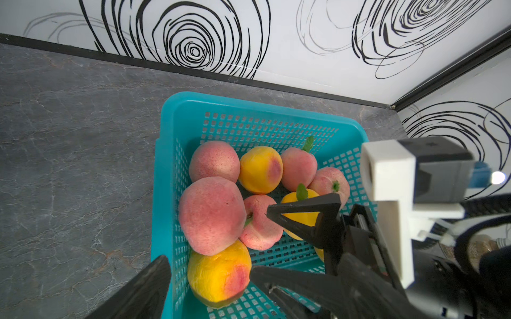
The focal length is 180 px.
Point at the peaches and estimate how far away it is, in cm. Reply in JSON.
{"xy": [259, 170], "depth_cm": 26.1}
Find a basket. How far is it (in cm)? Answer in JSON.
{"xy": [248, 110], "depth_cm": 25.2}
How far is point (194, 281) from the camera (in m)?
0.196
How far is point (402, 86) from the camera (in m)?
0.621
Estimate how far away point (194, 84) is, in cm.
35.4
